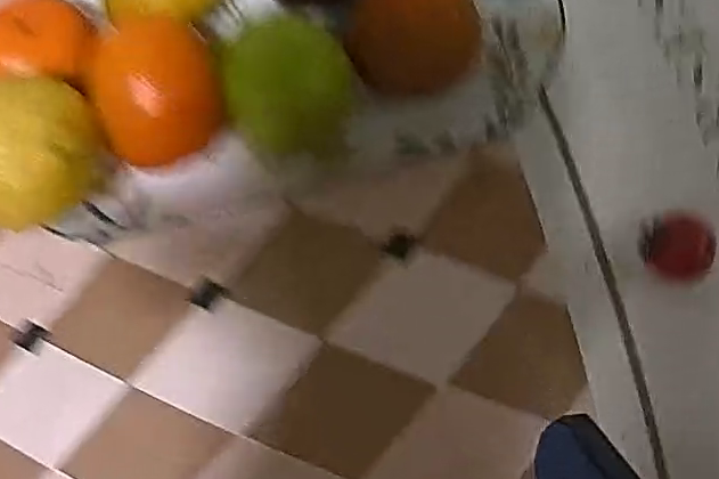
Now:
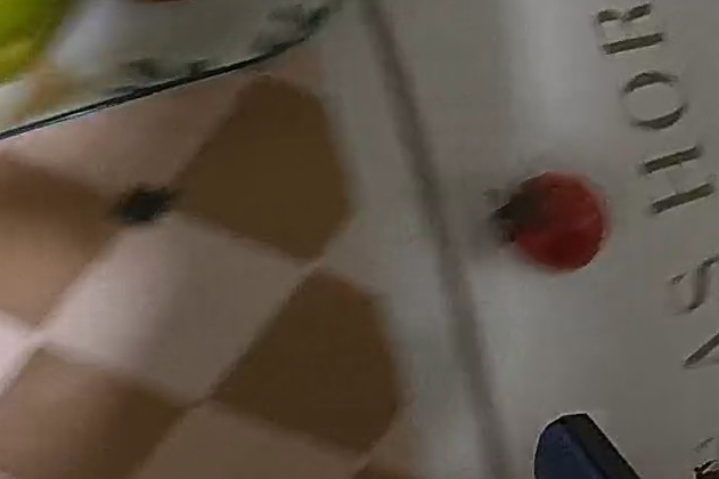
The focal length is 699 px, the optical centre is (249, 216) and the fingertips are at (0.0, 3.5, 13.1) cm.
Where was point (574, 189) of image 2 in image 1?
[692, 224]
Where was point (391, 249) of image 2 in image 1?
[570, 272]
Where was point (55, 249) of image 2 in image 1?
[333, 276]
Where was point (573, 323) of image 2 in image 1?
[698, 324]
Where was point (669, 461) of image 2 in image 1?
out of view
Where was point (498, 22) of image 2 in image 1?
[630, 111]
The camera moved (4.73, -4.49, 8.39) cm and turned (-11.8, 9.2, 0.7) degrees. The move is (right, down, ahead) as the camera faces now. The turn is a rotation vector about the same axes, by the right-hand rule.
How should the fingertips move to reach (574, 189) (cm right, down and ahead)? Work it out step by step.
Same point in image 1: (692, 224)
Lens distortion: large, but it mostly cancels out here
With the camera's turn undone = (692, 224) rotated by (11.8, -9.2, -0.7) degrees = (554, 79)
Disparity in y = 79 - 189 = -110 px
Pixels from centre = 79 - 216 = -137 px
Depth = (focal length * move down - pixels from centre * move ahead) / disparity = (699 * (-4.49) - (-137) * 8.39) / (-110) = (-3138.51 - (-1149.43)) / (-110) = -1989.08 / (-110) = 18.1 cm
Right of the camera: about 9.1 cm
Down from the camera: about -0.7 cm
Offset = (right, down, depth) - fingertips = (9.1, -0.7, 18.1) - (0.0, 3.5, 13.1) = (9.1, -4.2, 5.0) cm
Between the fingers? no
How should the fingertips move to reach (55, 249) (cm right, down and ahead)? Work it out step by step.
Same point in image 1: (333, 276)
Lens distortion: small
With the camera's turn undone = (333, 276) rotated by (11.8, -9.2, -0.7) degrees = (220, 131)
Disparity in x = 220 - 55 = 165 px
Pixels from centre = 220 - 249 = -29 px
Depth = (focal length * move right - pixels from centre * move ahead) / disparity = (699 * 4.73 - (-29) * 8.39) / 165 = (3306.27 - (-243.31)) / 165 = 3549.58 / 165 = 21.5 cm
Right of the camera = (x - centre x) * depth / focal length = (55 - 249) * 21.5 / 699 = -6.0 cm
Down from the camera = (y - centre y) * depth / focal length = (249 - 216) * 21.5 / 699 = 1.0 cm
Offset = (right, down, depth) - fingertips = (-6.0, 1.0, 21.5) - (0.0, 3.5, 13.1) = (-6.0, -2.5, 8.4) cm
Between the fingers? no
